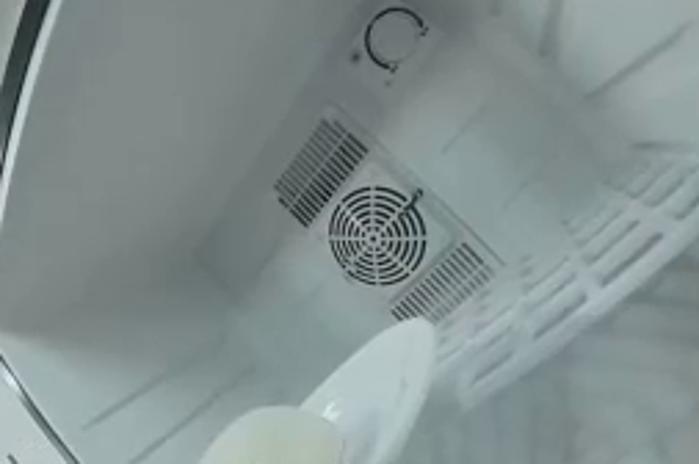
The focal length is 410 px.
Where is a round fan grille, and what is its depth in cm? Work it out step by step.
Position in the image: (377, 225)
Opposite edges: (378, 186), (378, 285)
Size in the image = 285 - 186 = 99 px
Real size ~ 7.9 cm
Distance from the camera = focal length * real size / size in the image = 410 * 7.9 / 99 = 32.7 cm
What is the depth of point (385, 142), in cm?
30.7
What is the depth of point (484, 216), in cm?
29.3
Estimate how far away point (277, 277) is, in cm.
38.4
